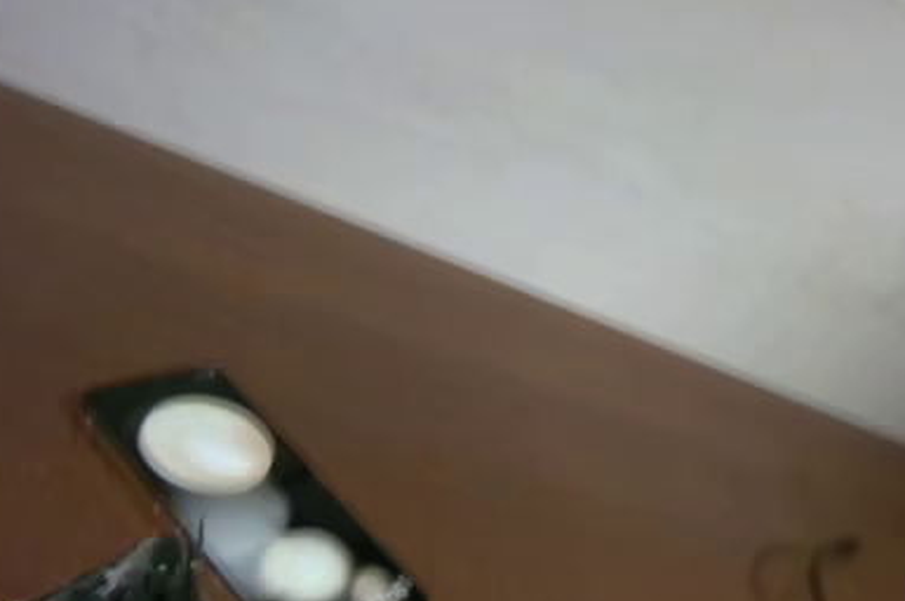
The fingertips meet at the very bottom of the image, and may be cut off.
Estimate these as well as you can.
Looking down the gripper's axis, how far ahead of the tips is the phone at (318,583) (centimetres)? Estimated 15.8 centimetres.
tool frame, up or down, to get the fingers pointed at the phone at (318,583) The gripper should go down.
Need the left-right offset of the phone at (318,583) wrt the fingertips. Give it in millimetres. About 100 millimetres left.
